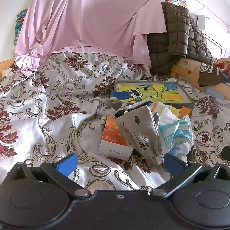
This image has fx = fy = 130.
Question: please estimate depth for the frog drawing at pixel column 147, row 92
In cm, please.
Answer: 67.1

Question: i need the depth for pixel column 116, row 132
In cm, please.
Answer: 33.9

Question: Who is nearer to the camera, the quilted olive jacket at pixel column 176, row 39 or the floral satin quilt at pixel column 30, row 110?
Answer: floral satin quilt

